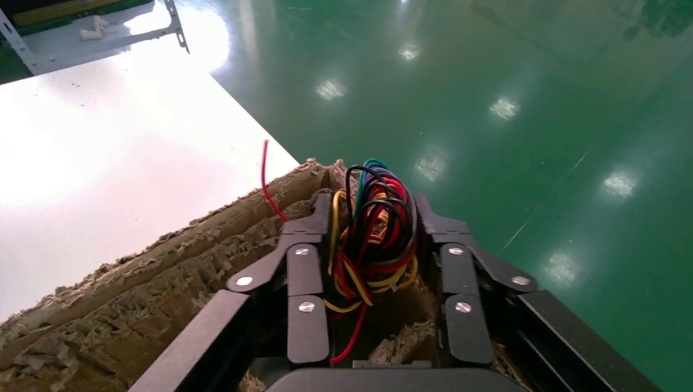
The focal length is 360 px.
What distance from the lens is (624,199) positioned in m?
1.480

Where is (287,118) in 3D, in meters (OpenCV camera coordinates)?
(-0.298, -0.389, 1.717)

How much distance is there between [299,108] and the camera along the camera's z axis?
1766 mm

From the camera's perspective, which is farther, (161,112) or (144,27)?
(144,27)

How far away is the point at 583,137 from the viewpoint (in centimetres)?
170.7

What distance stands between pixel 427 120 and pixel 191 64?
1.266 m

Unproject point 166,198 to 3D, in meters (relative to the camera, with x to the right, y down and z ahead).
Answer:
(-0.263, -0.001, 0.510)

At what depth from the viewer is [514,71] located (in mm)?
2058

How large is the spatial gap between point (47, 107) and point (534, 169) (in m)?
1.656

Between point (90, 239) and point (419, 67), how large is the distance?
6.316 ft

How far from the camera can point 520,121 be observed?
1772 mm

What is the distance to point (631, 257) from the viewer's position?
4.317ft

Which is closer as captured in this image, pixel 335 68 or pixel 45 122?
pixel 45 122

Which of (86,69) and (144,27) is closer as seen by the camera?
(86,69)

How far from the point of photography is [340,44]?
7.062ft

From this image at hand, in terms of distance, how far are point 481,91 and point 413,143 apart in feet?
1.954

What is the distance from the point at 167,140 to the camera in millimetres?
580

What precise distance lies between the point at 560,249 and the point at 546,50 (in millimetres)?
1525

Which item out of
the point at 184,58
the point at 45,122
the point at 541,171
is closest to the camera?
the point at 45,122

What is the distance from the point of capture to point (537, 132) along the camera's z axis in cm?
172.3

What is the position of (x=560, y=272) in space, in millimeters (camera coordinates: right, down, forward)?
(755, 261, 1266)

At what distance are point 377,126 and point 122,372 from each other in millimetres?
1615

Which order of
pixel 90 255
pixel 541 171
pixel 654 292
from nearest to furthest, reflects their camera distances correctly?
pixel 90 255 < pixel 654 292 < pixel 541 171
